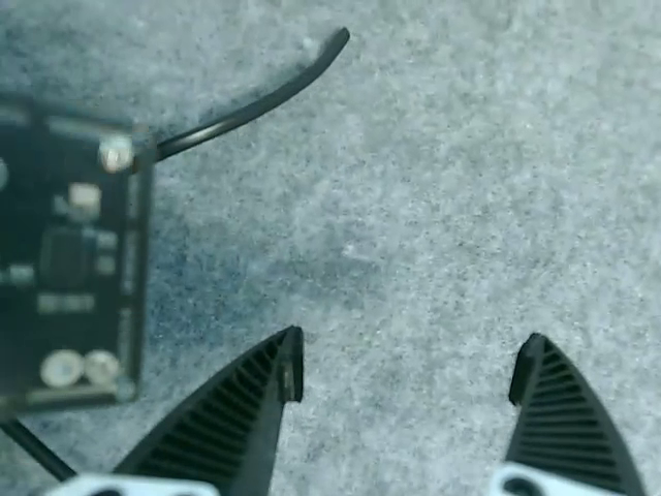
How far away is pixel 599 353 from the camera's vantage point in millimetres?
179

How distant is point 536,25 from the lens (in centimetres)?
19.6

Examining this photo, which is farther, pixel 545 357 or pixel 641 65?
pixel 641 65

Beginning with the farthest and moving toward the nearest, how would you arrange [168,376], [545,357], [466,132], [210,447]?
[466,132], [168,376], [545,357], [210,447]

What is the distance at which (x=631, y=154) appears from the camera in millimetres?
193

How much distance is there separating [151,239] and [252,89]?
0.07 meters

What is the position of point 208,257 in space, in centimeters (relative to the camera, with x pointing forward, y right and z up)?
(16.3, -4.7, -0.3)

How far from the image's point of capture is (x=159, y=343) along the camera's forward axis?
157 mm

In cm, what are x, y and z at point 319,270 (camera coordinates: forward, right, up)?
(16.8, -0.8, -0.8)

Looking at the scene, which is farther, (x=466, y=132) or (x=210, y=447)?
(x=466, y=132)

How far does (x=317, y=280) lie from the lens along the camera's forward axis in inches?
6.58

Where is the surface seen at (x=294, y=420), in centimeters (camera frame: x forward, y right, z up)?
(15.9, -1.6, -5.8)

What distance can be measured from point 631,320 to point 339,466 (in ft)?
0.41

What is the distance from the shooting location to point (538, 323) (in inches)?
6.95

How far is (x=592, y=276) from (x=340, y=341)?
0.10 m

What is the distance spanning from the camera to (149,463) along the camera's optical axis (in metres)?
0.08

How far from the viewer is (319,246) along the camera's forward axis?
6.66 inches

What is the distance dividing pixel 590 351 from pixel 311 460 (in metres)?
0.11

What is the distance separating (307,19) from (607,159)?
0.13 metres

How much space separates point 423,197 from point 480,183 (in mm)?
24

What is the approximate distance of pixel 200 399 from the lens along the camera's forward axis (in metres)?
0.09

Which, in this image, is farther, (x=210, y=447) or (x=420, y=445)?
(x=420, y=445)

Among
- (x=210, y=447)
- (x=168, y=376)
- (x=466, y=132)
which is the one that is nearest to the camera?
(x=210, y=447)
